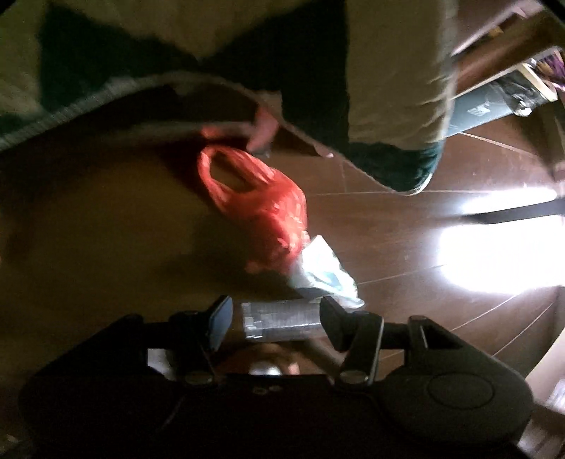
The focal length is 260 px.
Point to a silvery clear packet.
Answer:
[279, 320]

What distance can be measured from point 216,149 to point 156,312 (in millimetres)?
248

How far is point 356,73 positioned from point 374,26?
3.8cm

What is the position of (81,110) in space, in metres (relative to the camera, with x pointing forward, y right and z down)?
(0.158, -0.172, -0.112)

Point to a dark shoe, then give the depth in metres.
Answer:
[399,170], 0.213 metres

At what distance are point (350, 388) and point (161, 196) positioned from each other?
36.2cm

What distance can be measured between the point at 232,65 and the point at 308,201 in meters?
0.254

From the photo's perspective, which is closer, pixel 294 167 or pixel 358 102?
pixel 358 102

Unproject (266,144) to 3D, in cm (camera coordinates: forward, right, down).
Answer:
(34.1, -1.9, -13.0)

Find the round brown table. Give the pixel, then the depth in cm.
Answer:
[88, 230], 32.0 cm

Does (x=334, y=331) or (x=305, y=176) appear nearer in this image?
(x=334, y=331)

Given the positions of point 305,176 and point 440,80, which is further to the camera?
point 305,176

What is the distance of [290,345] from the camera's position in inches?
13.42

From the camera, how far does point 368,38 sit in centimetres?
10.8

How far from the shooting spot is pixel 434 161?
0.651ft

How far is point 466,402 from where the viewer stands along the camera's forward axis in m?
0.040

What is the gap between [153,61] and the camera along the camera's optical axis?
13.6 centimetres

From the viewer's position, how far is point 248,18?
0.111 metres

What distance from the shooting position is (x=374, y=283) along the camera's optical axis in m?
0.409

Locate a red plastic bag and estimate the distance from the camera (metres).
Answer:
(254, 208), 0.353 metres

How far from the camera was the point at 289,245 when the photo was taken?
323mm

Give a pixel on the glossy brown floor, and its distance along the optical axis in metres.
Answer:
(424, 230), 0.435 metres
